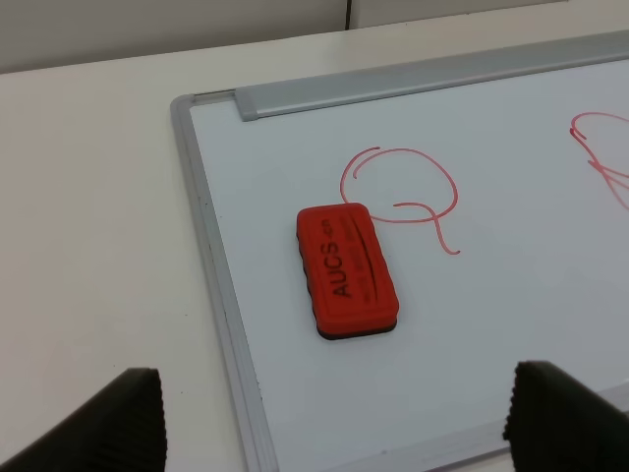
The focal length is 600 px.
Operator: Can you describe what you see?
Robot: A red eraser lies on a grey-framed whiteboard with red marker scribbles, resting on a pale surface, with dark gripper fingers at the lower edges.
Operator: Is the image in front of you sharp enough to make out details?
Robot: Yes, it's fairly sharp.
Operator: How broad is the eraser at [346, 269] in millimeters? Format: JSON
Robot: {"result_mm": 59}
Operator: Find the distance between the eraser at [346, 269] and the camera. Measure in millimeters. Format: JSON
Robot: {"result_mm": 433}
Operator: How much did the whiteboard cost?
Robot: I can't tell from the photo.
